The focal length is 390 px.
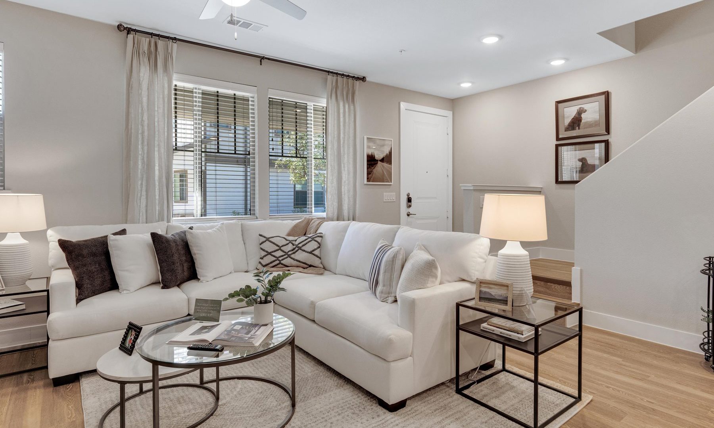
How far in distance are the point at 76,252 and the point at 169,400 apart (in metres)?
1.29

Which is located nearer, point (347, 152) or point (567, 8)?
point (567, 8)

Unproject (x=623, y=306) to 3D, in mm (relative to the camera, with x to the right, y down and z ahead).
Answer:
(2236, 773, 3301)

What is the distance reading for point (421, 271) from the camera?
2.45 meters

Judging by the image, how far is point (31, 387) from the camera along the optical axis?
245 centimetres

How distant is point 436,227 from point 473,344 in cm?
366

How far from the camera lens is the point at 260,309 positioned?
7.16ft

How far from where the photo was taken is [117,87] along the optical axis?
140 inches

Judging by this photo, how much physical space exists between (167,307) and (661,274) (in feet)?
12.3

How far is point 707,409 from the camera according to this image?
7.03 ft

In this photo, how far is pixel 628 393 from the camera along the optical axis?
234 cm

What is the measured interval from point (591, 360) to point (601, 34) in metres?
3.13

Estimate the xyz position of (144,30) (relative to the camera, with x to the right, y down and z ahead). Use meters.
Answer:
(-1.96, -1.70, 3.64)

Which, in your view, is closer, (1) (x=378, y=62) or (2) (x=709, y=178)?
(2) (x=709, y=178)

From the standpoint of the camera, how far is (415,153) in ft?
19.1

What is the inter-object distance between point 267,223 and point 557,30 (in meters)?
3.33

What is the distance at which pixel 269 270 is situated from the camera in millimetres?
3611

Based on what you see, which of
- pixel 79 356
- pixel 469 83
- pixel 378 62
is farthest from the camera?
pixel 469 83

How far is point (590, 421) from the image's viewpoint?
206cm

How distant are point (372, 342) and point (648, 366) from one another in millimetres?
1987

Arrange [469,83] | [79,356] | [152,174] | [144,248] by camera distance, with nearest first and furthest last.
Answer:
[79,356] → [144,248] → [152,174] → [469,83]

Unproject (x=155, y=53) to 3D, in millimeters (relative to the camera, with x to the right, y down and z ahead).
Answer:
(-1879, -1498, 3676)

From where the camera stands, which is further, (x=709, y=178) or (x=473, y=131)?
(x=473, y=131)
